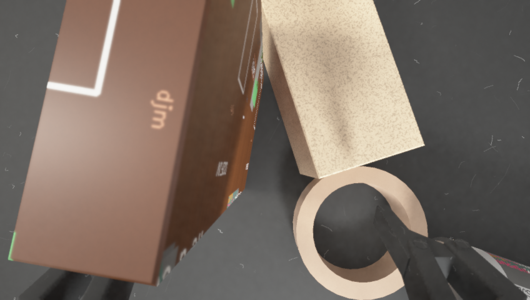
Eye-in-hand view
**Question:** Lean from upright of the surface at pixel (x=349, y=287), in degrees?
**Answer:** 90

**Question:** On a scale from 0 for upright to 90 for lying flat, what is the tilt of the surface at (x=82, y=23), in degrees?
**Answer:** 90

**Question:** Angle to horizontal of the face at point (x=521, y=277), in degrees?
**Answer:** 51

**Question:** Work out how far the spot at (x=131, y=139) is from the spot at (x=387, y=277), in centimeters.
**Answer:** 21.1

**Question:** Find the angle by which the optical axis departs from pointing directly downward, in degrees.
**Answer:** 3

